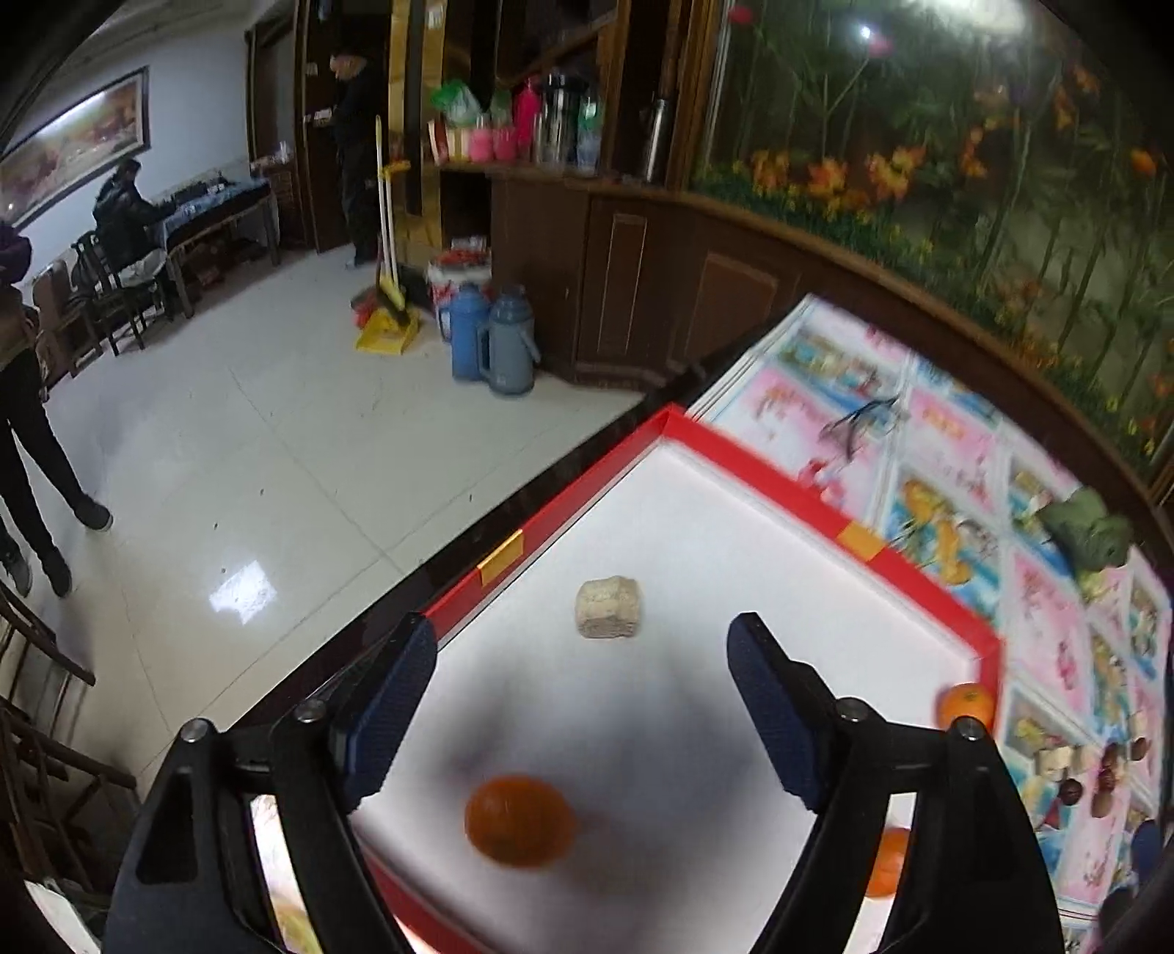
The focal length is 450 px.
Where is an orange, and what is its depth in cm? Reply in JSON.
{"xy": [519, 823], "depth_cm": 10.8}
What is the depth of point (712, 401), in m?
0.306
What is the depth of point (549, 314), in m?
1.428
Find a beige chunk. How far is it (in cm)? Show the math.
Location: (605, 604)
Edge pixels: (574, 608), (639, 605)
Span in pixels = √((639 − 574)² + (608 − 605)²) = 65 px
Actual span ≈ 2.5 cm
Distance from the camera = focal length × actual span / span in pixels = 450 × 2.5 / 65 = 17.3 cm
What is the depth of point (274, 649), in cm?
86.3
